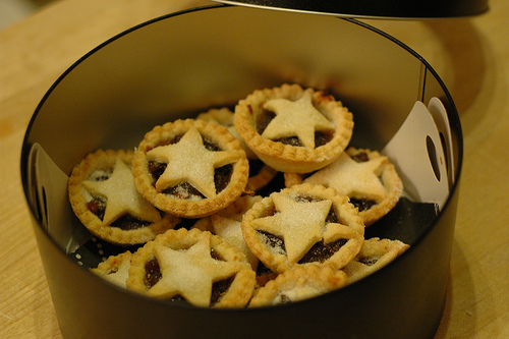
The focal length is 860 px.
the golden pastry crust @ <192, 270> camera distance: 17.1 inches
the hole in paper card @ <433, 157> distance to camera: 18.9 inches
the sugar-dusted pastry star @ <190, 273> depth from viewpoint: 17.0 inches
